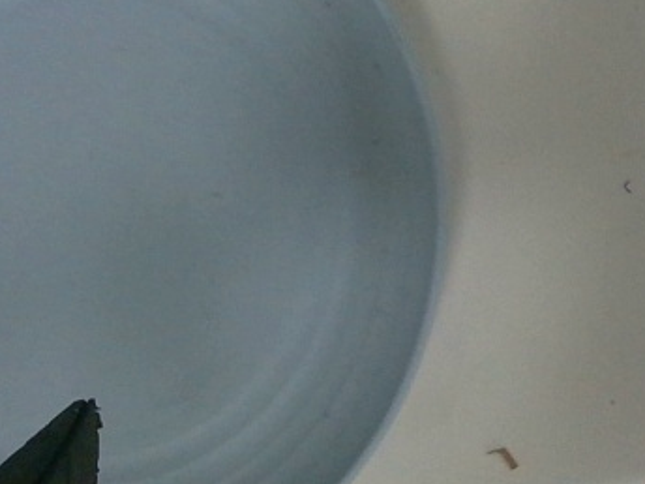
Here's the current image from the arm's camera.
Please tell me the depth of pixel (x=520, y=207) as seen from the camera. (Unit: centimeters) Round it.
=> Around 23cm.
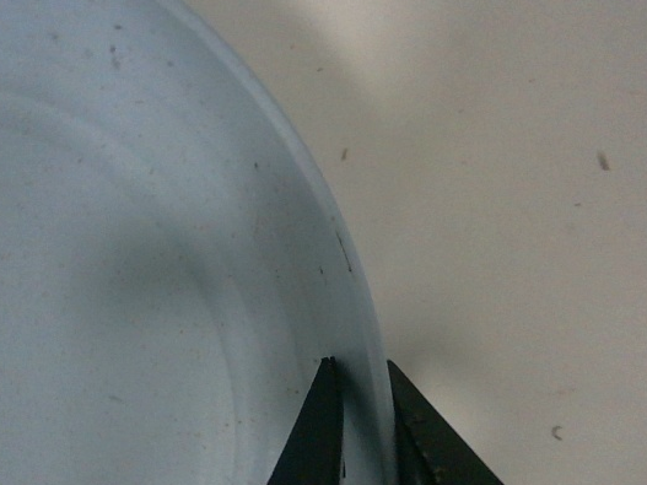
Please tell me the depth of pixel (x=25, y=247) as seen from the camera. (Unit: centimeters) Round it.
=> Around 11cm.
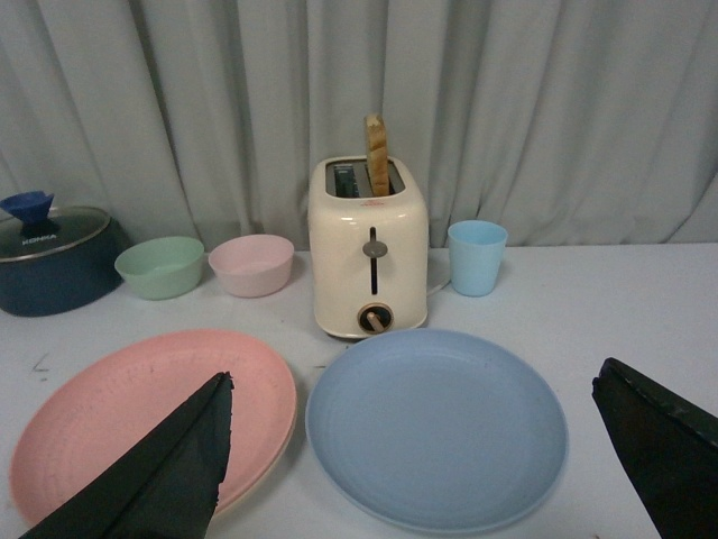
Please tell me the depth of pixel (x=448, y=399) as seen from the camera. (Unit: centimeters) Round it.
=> Around 44cm.
